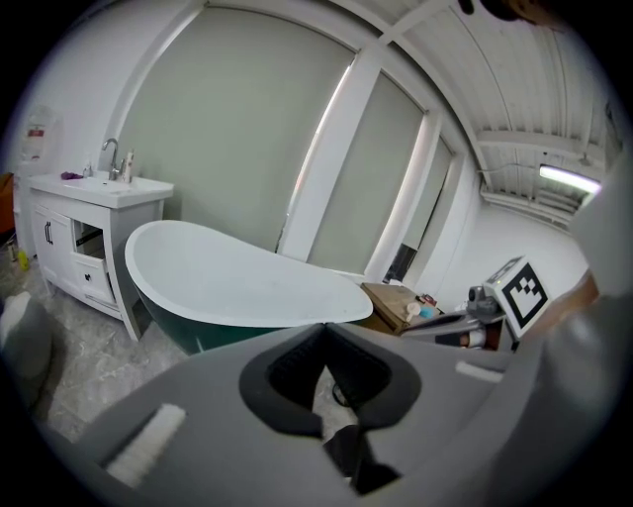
- Check whether the bathtub at (247,288) lies at a greater depth than the spot at pixel (403,169). Write 1 for yes and 0 for no. It may not be in the frame, in which case answer "skip".
= 0
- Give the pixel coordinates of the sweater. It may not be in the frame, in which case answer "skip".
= skip
